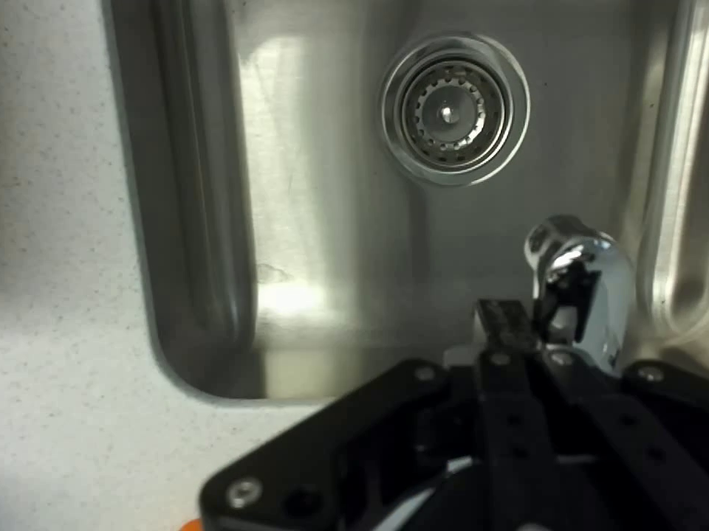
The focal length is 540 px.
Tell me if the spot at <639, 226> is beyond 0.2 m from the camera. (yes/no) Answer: Yes.
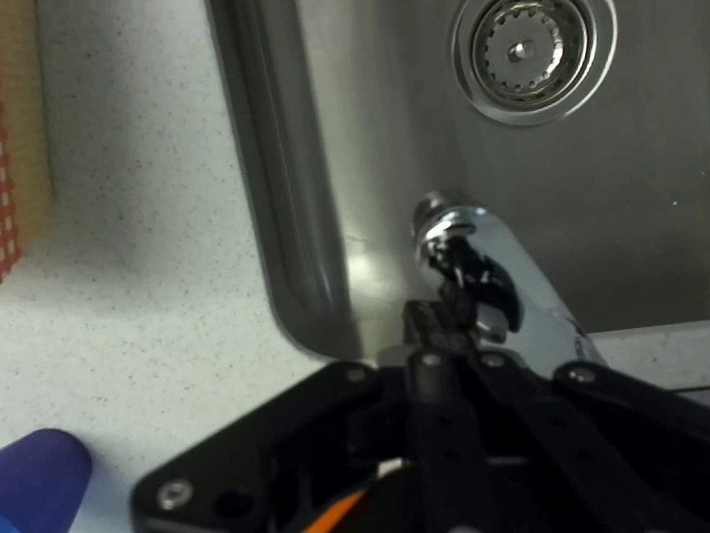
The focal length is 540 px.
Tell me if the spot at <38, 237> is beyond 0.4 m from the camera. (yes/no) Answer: No.
